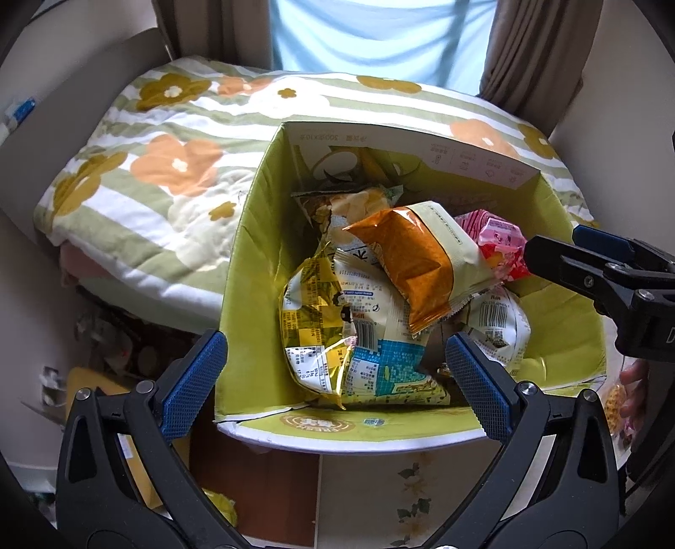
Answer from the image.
viewer distance to the point at 183,69 (inches) = 29.7
camera range to the point at 176,72 (inches) = 28.8
the point at 532,242 distance from the point at 176,72 (inches) = 49.7
the point at 288,52 to the point at 159,305 dist (inches) = 51.9
camera proximity the point at 127,210 vs the point at 288,52 = point at 127,210
the point at 159,305 vs the point at 338,203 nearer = point at 338,203
